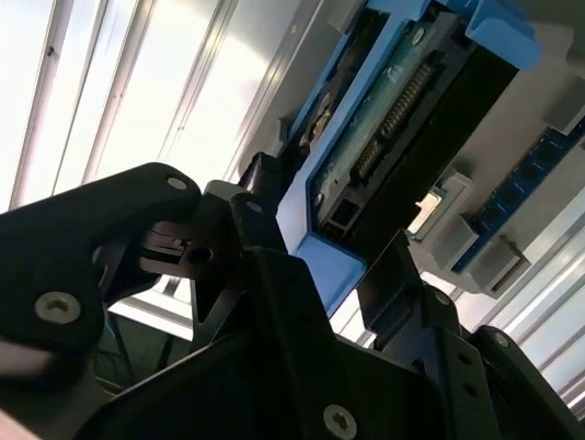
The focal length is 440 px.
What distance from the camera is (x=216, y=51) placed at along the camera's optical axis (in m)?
0.256

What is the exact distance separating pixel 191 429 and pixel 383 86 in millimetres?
111

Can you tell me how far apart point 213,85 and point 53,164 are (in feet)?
0.399

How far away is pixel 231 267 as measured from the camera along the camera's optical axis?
107mm

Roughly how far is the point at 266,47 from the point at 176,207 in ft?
0.606

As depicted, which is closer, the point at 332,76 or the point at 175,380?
the point at 175,380

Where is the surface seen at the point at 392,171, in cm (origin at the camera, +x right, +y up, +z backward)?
(2.8, 1.3, -12.2)

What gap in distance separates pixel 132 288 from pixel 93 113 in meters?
0.215

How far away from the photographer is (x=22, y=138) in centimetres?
28.0

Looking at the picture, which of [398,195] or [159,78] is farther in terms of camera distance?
[159,78]

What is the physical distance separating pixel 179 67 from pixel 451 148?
19.2cm

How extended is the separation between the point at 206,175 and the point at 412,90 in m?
0.198

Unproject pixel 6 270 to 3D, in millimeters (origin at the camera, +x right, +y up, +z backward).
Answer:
(-43, -8, -64)

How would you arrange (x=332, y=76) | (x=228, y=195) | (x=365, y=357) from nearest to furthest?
(x=365, y=357), (x=228, y=195), (x=332, y=76)

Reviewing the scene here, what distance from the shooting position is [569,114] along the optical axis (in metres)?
0.247

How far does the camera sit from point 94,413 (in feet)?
0.196

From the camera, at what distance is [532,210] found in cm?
29.5

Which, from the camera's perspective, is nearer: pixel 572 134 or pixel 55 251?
pixel 55 251

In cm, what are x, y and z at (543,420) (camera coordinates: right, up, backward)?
(5.5, -4.4, -9.3)

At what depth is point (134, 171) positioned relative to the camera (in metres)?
0.100

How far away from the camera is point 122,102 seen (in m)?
0.270

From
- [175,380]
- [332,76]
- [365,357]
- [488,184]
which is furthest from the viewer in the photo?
[488,184]

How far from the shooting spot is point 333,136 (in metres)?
0.155
